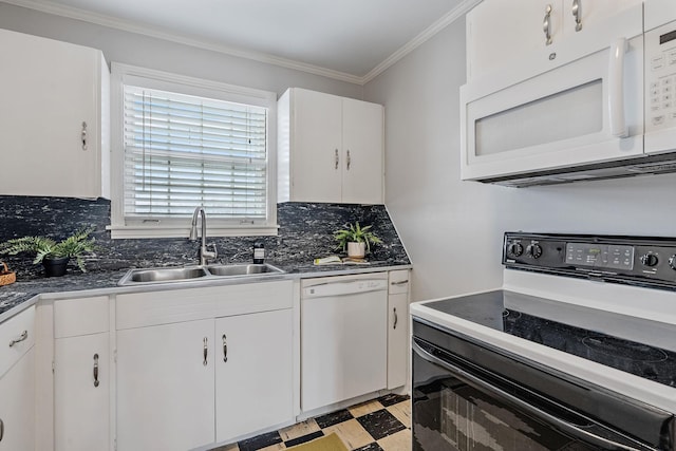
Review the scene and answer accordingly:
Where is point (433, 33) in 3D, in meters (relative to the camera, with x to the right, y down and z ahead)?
(0.62, -1.24, 2.12)

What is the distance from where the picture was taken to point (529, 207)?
5.07ft

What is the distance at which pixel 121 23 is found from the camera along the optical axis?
2057 mm

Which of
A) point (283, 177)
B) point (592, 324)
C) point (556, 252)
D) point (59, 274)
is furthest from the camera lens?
point (283, 177)

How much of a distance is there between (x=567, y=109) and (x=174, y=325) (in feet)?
6.21

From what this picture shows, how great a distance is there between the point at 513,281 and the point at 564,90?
863 mm

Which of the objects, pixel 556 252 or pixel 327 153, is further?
pixel 327 153

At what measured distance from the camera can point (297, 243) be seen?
262 cm

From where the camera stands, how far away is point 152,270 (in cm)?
205

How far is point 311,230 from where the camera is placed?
105 inches

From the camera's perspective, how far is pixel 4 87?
5.20 ft

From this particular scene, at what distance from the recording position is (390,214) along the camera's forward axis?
2570 mm

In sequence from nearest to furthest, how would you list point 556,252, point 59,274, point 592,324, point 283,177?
point 592,324 → point 556,252 → point 59,274 → point 283,177

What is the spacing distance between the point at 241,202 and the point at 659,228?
7.45 feet

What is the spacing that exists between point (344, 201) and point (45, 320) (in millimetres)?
1797

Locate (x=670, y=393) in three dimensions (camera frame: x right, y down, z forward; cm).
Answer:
(67, 34, 66)

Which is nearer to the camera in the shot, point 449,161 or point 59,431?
point 59,431

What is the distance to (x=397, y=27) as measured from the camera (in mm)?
2121

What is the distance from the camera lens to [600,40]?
95cm

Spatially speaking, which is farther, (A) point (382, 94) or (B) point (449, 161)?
(A) point (382, 94)

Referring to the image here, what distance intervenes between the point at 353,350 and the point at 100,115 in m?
2.03

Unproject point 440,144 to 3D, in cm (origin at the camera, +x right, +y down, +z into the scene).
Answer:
(65, -51, 207)

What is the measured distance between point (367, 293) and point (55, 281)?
67.7 inches
